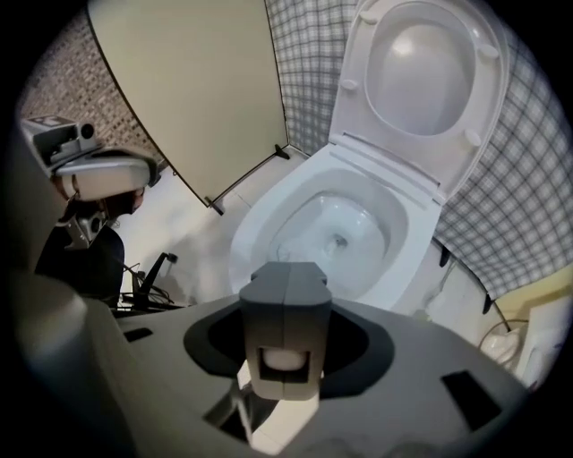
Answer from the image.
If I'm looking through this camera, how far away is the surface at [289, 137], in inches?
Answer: 40 in
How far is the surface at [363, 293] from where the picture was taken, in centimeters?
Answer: 19 cm
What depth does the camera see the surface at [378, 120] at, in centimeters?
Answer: 24 cm
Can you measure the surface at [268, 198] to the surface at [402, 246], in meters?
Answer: 0.30 m
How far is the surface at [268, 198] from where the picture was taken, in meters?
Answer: 0.31 m
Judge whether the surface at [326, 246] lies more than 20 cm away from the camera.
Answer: yes
